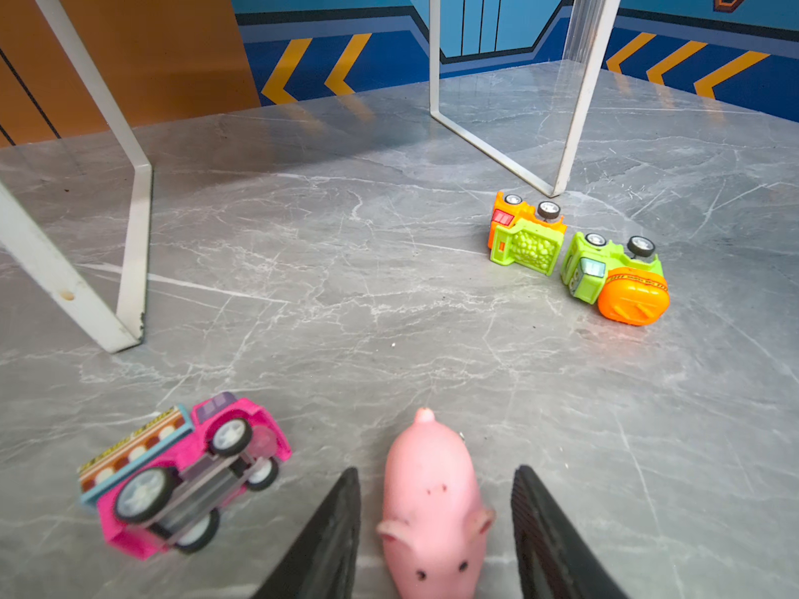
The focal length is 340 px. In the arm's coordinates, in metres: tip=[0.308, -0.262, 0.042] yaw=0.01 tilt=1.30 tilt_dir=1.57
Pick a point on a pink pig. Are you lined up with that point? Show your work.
Pink pig: pixel (434, 517)
Where the gripper would land if lowered vertically: (435, 492)
Offset right in the picture ≈ 0.000 m
Offset up in the picture ≈ -0.006 m
Picture right, in the arm's axes = (cos(yaw), sin(yaw)) = (cos(0.01), sin(0.01)) = (1.000, 0.010)
Picture up, in the arm's axes = (-sin(yaw), cos(yaw)) = (-0.010, 1.000)
Move = offset right × picture right + offset up × picture up = 0.000 × (1.000, 0.010) + (-0.006) × (-0.010, 1.000) = (0.000, -0.006) m
Target = tip + move = (0.308, -0.262) + (0.000, -0.006) = (0.308, -0.268) m
Distance to move = √(0.000² + (-0.006)²) = 0.006 m
Lined up (within 0.02 m)? 0.006 < 0.02, so yes
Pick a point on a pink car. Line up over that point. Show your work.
Pink car: pixel (179, 482)
Where the gripper would land if lowered vertically: (435, 492)
Offset right in the picture ≈ -0.074 m
Offset up in the picture ≈ 0.003 m
Picture right, in the arm's axes = (cos(yaw), sin(yaw)) = (cos(0.01), sin(0.01)) = (1.000, 0.010)
Picture up, in the arm's axes = (-sin(yaw), cos(yaw)) = (-0.010, 1.000)
Move = offset right × picture right + offset up × picture up = -0.074 × (1.000, 0.010) + 0.003 × (-0.010, 1.000) = (-0.074, 0.002) m
Target = tip + move = (0.308, -0.262) + (-0.074, 0.002) = (0.234, -0.260) m
Distance to move = √((-0.074)² + 0.002²) = 0.074 m
Lined up before moving (within 0.02 m)? 0.074 ≥ 0.02, so no
